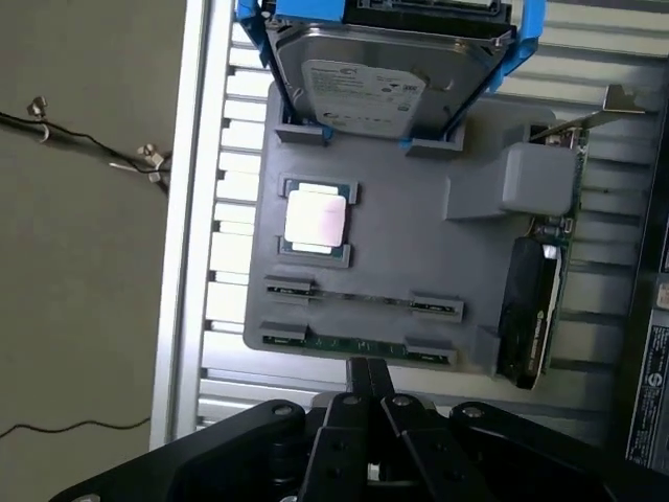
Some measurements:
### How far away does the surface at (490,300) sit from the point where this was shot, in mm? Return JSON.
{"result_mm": 311}

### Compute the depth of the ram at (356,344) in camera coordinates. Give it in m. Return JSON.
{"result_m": 0.309}

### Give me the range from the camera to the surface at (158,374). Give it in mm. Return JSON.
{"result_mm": 332}

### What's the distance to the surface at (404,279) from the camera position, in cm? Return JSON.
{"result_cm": 31.4}

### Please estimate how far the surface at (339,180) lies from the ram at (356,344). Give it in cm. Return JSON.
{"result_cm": 12.3}

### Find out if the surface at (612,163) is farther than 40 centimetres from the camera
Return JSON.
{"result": false}

